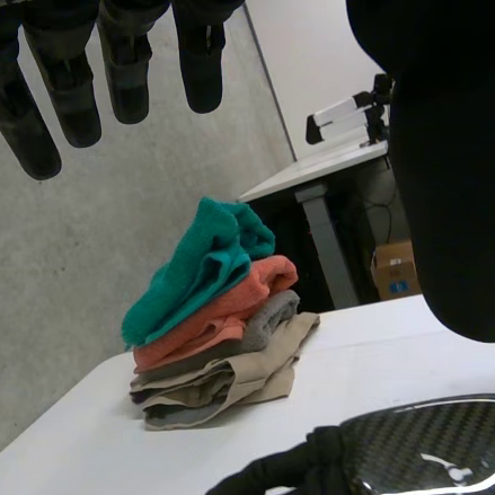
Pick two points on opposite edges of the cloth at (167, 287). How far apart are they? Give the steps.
Physical size ≈ 22.0 cm
Edges: (121, 329), (253, 212)
Size in the image = √((253 − 121)² + (329 − 212)²) = 176 px
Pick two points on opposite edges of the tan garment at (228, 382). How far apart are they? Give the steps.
Physical size ≈ 21.6 cm
Edges: (146, 417), (297, 353)
Size in the image = √((297 − 146)² + (417 − 353)²) = 164 px
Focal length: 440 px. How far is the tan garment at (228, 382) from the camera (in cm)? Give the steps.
Depth = focal length × physical size ÷ size in the image = 440 × 21.6 ÷ 164 = 58.0 cm
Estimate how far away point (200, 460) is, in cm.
47.1
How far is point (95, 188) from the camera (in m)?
1.035
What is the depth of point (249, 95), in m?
2.212
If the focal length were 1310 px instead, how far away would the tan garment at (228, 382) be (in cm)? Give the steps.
Depth = focal length × physical size ÷ size in the image = 1310 × 21.6 ÷ 164 = 172.5 cm
